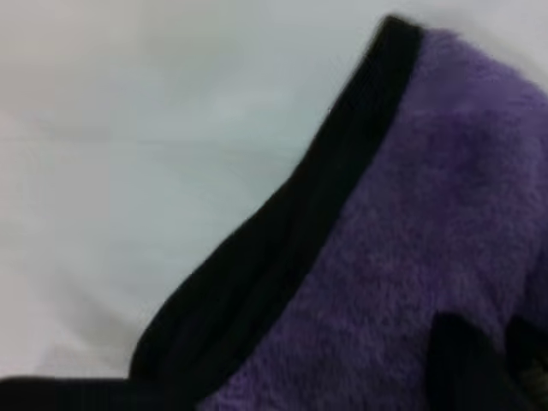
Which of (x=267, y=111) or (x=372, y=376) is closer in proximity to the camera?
(x=372, y=376)

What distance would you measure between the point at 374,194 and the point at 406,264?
0.067ft

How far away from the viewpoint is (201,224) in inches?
5.70

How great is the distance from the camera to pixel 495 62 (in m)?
0.140

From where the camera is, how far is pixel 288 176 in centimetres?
14.3

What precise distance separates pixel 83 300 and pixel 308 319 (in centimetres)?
6.3

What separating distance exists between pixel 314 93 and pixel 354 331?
65mm

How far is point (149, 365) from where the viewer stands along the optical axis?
13.9cm

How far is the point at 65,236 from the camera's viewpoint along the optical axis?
5.76 inches

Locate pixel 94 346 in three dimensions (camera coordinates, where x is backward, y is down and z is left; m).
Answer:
(-0.144, 0.038, 0.048)

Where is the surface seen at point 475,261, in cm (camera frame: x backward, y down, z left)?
(-12.3, 1.2, -4.8)

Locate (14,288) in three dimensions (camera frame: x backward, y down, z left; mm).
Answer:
(-146, 22, 70)

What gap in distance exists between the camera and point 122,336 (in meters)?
0.144

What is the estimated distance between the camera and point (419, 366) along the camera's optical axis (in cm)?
12.0

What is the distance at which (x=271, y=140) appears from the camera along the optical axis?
0.144 meters

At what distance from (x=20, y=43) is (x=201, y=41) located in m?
0.052

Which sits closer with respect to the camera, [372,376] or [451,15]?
[372,376]

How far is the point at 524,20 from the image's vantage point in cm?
14.1
